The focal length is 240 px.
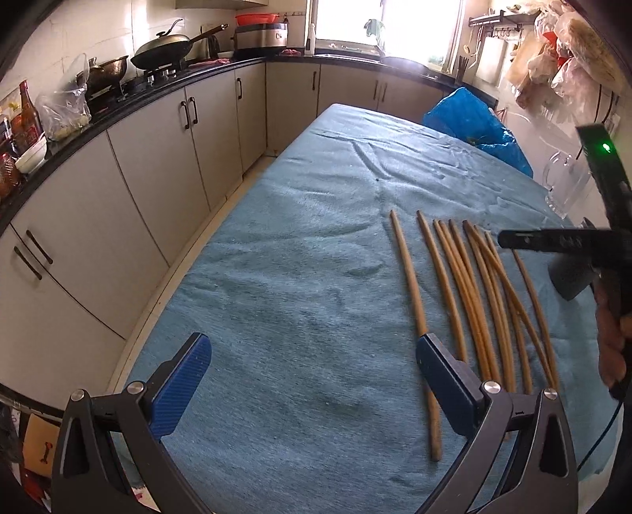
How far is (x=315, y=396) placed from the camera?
141 millimetres

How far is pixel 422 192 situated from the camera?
0.960ft

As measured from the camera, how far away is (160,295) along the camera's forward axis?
933 millimetres

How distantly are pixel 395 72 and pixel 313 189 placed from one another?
4.411 feet

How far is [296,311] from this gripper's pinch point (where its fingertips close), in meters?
0.048

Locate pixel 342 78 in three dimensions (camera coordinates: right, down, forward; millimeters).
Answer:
(170, -1105, 1125)

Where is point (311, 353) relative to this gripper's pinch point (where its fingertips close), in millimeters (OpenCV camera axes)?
(-1, 26, 28)

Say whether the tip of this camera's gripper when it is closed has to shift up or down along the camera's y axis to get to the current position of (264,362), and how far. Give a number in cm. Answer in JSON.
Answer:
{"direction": "down", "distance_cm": 3.1}

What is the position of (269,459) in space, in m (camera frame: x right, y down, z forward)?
(-0.027, 0.119, 0.112)

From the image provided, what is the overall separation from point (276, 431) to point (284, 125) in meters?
1.731

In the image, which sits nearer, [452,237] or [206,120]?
[452,237]

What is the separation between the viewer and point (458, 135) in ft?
2.156

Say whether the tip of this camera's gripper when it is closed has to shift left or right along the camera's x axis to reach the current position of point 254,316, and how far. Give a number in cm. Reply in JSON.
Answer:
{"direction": "left", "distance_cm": 4.3}

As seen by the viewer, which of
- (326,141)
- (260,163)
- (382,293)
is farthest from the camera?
(260,163)

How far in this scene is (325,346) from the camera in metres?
0.162

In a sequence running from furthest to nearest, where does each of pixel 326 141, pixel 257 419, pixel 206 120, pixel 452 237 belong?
pixel 206 120 → pixel 326 141 → pixel 452 237 → pixel 257 419

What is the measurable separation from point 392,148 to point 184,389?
430 mm

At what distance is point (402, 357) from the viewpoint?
0.161 meters

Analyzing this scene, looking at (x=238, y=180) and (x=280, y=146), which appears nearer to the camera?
(x=238, y=180)

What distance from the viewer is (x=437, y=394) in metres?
0.080

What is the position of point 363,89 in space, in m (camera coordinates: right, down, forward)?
(0.295, -1.042, 1.147)

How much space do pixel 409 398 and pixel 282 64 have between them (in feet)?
5.470

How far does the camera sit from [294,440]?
122 millimetres

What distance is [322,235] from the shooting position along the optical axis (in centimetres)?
22.7

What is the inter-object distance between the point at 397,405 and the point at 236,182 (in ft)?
4.894

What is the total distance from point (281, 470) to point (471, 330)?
0.186 metres

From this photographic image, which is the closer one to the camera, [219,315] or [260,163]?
[219,315]
